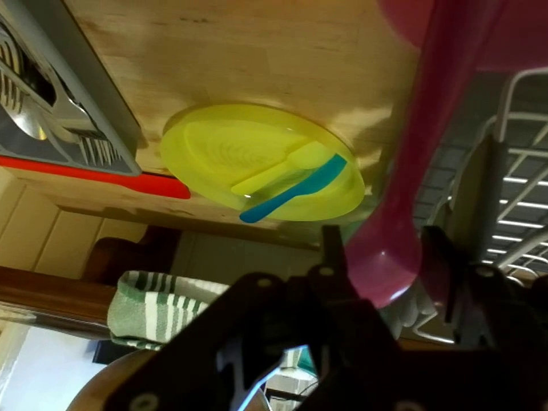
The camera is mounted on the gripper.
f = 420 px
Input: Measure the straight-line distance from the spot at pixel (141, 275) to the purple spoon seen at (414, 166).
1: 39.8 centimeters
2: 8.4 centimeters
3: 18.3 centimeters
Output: 1: 39.8 centimeters
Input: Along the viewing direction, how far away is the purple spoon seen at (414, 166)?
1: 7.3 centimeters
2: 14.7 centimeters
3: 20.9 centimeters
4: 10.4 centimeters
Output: 2: 14.7 centimeters
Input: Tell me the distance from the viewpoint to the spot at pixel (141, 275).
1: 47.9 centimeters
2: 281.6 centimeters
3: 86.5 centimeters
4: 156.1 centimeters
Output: 1: 47.9 centimeters
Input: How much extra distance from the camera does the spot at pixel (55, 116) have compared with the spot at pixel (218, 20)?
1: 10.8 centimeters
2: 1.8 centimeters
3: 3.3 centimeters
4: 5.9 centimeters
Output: 4: 5.9 centimeters
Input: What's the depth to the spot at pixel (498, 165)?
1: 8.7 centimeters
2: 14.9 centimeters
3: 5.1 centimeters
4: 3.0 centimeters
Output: 2: 14.9 centimeters
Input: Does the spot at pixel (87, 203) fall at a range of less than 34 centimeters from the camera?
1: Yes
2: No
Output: 2: No
